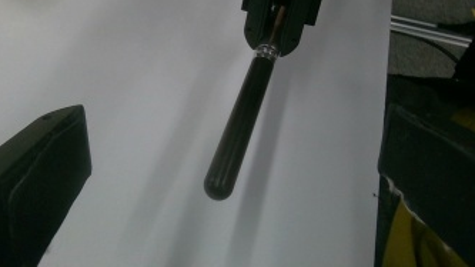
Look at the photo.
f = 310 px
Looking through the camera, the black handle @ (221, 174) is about 12cm away.
